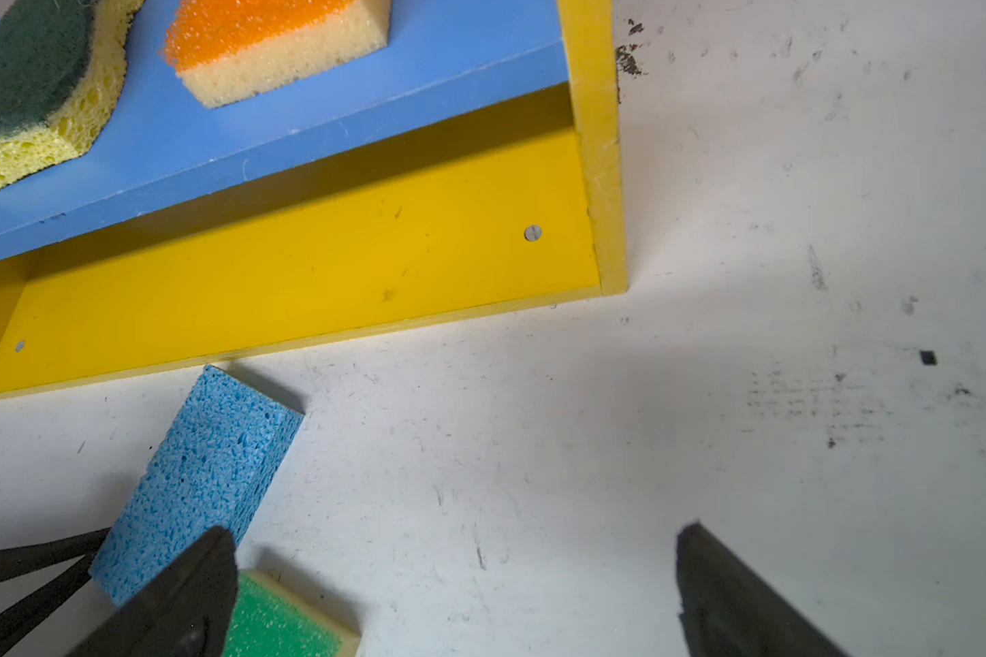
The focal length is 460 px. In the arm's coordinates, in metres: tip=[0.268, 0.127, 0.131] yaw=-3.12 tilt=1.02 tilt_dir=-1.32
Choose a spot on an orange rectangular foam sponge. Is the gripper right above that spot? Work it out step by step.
Orange rectangular foam sponge: at (283, 10)
Where the gripper would land: (550, 548)
Offset right in the image ≈ -0.035 m
Offset up in the image ≈ 0.124 m
Image right, in the arm's axes = (cos(yaw), sin(yaw)) = (cos(-3.12), sin(-3.12)) = (-1.000, -0.022)
Image up, in the arm's axes = (-sin(yaw), cos(yaw)) = (0.022, -1.000)
Move = offset right · image right + offset up · image up = -0.035 · (-1.000, -0.022) + 0.124 · (0.022, -1.000) = (0.038, -0.123) m
New position = tip + move = (0.268, 0.127) + (0.038, -0.123) = (0.306, 0.004) m
Distance to move = √(0.038² + (-0.123)²) = 0.129 m
Lined up (within 0.02 m)? 0.129 ≥ 0.02, so no
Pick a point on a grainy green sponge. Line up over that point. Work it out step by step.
Grainy green sponge: at (29, 109)
Where the gripper would land: (550, 548)
Offset right in the image ≈ -0.145 m
Offset up in the image ≈ 0.129 m
Image right, in the arm's axes = (cos(yaw), sin(yaw)) = (cos(-3.12), sin(-3.12)) = (-1.000, -0.022)
Image up, in the arm's axes = (-sin(yaw), cos(yaw)) = (0.022, -1.000)
Move = offset right · image right + offset up · image up = -0.145 · (-1.000, -0.022) + 0.129 · (0.022, -1.000) = (0.148, -0.126) m
New position = tip + move = (0.268, 0.127) + (0.148, -0.126) = (0.416, 0.001) m
Distance to move = √(0.148² + (-0.126)²) = 0.194 m
Already lined up (within 0.02 m)? 0.194 ≥ 0.02, so no
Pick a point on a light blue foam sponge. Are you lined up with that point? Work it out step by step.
Light blue foam sponge: at (206, 481)
Where the gripper would land: (550, 548)
Offset right in the image ≈ -0.184 m
Offset up in the image ≈ 0.032 m
Image right, in the arm's axes = (cos(yaw), sin(yaw)) = (cos(-3.12), sin(-3.12)) = (-1.000, -0.022)
Image up, in the arm's axes = (-sin(yaw), cos(yaw)) = (0.022, -1.000)
Move = offset right · image right + offset up · image up = -0.184 · (-1.000, -0.022) + 0.032 · (0.022, -1.000) = (0.185, -0.028) m
New position = tip + move = (0.268, 0.127) + (0.185, -0.028) = (0.453, 0.099) m
Distance to move = √(0.185² + (-0.028)²) = 0.187 m
Lined up (within 0.02 m)? 0.187 ≥ 0.02, so no
